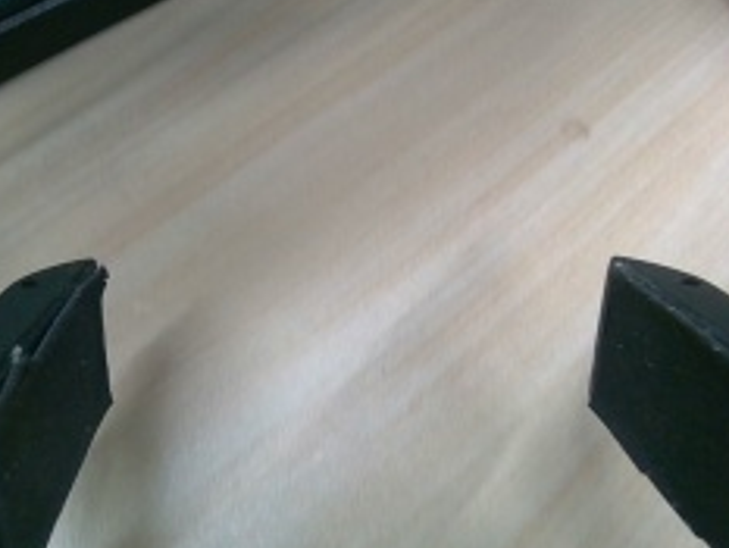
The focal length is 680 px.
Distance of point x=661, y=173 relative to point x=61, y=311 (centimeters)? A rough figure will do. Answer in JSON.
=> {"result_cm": 13}
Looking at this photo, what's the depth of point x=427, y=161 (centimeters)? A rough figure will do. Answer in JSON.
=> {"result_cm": 14}
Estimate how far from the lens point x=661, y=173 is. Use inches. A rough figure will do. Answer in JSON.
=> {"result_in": 6}
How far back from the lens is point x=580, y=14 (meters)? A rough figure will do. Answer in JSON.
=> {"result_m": 0.17}
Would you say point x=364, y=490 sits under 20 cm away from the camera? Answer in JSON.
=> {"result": true}
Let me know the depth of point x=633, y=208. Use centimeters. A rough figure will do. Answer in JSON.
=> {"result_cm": 15}
